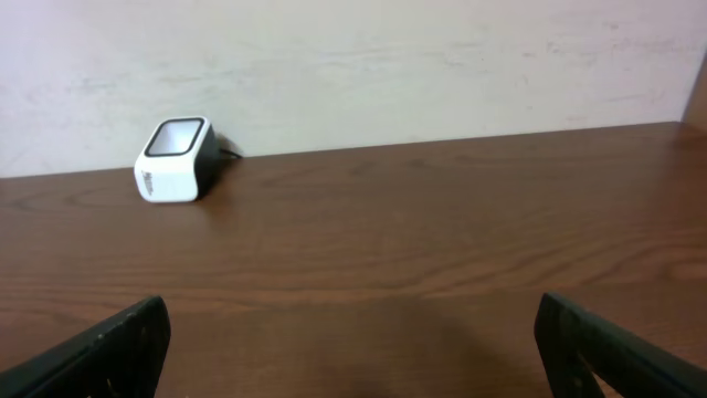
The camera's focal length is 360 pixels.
> Which of these is closer to the viewer: the pale wall at (442, 66) or point (568, 180)? Return JSON.
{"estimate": "point (568, 180)"}
> Please report the distance between the lens and point (270, 184). Answer in cm. Return JSON.
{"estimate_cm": 50.8}
> Point (207, 354) is it farther from camera than point (576, 103)? Return JSON.
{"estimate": false}
> is point (188, 351) more distant from the lens than point (194, 46)
Return JSON.
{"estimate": false}
> Estimate the distance from the camera to point (595, 276). Answer in cm. Return JSON.
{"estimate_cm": 30.4}
> Give me the direct distance from point (207, 354) to the pale wall at (442, 66). Answer in cm. Return JSON.
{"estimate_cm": 46.5}
